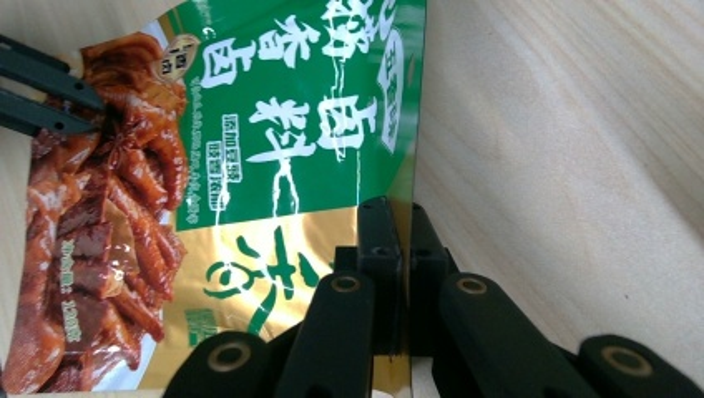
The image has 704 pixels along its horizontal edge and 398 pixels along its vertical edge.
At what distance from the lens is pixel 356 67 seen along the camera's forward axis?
5.14 inches

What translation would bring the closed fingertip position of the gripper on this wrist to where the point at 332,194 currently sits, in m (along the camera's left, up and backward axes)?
(0.015, 0.008, -0.015)

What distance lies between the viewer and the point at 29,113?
14.1 centimetres

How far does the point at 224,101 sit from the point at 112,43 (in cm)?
9.2

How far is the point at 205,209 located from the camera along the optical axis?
0.450 feet

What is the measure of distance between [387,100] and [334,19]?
0.045 meters

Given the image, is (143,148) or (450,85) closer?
(450,85)

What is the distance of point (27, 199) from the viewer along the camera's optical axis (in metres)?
0.180

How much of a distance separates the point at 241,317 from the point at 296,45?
10.4 centimetres

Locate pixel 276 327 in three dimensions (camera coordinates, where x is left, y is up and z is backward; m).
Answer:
(0.026, -0.045, -0.127)

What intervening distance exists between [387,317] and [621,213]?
0.078m

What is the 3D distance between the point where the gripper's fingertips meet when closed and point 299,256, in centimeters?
3.4

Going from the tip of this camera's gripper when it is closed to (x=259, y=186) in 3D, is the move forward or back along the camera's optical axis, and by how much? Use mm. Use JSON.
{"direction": "forward", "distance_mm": 20}

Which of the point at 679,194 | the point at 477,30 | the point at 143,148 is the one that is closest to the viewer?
the point at 679,194

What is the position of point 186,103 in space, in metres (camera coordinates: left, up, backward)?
(0.068, 0.039, -0.149)

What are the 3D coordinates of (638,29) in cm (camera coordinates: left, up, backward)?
(-8.8, 5.2, -11.0)

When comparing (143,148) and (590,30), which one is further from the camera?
(143,148)

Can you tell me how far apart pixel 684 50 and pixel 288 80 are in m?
0.125

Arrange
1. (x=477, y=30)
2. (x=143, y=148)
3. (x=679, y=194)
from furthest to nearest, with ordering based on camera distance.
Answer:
(x=143, y=148) → (x=477, y=30) → (x=679, y=194)

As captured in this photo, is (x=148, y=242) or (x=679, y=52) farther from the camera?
(x=148, y=242)

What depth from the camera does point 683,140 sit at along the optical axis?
0.334 ft

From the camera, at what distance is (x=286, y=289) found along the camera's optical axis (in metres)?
0.127

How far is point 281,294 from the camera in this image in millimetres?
127

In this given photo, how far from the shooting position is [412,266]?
0.076 metres

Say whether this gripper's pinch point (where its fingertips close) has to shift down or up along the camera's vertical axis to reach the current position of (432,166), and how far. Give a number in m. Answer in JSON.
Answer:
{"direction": "up", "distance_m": 0.018}

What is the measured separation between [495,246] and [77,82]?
0.176 m

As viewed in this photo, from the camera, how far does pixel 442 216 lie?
120mm
